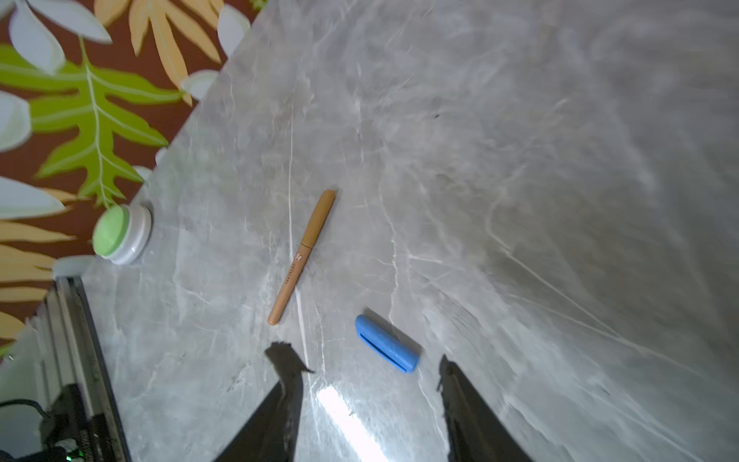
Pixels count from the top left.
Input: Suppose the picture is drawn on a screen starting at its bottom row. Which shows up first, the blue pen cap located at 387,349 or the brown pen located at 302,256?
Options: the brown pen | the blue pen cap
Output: the blue pen cap
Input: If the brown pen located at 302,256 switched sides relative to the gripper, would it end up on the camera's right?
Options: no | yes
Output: yes
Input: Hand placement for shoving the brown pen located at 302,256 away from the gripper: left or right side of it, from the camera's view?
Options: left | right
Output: right
